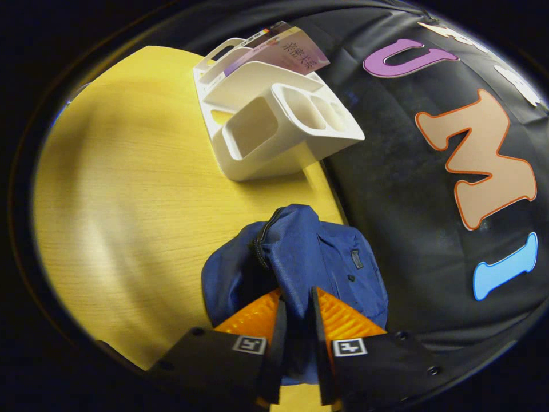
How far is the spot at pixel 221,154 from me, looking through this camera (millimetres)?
approximately 221 millimetres
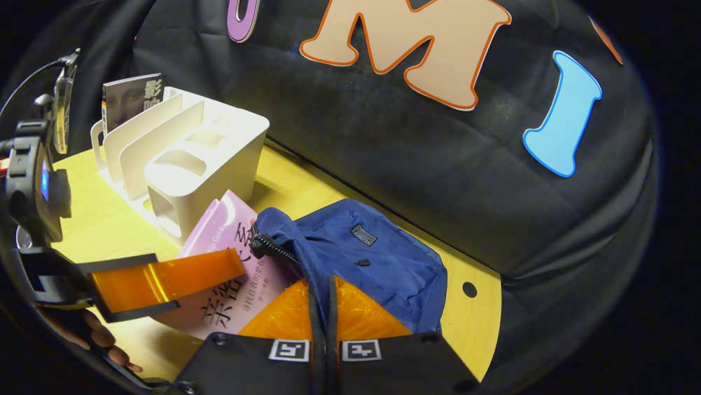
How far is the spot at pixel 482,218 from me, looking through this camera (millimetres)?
approximately 431 millimetres
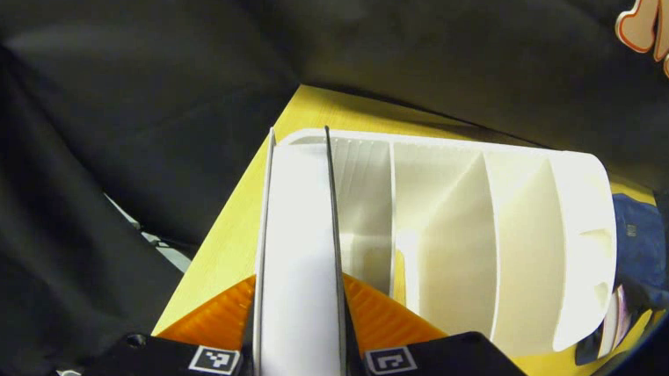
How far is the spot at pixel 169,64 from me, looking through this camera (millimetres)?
approximately 294 millimetres
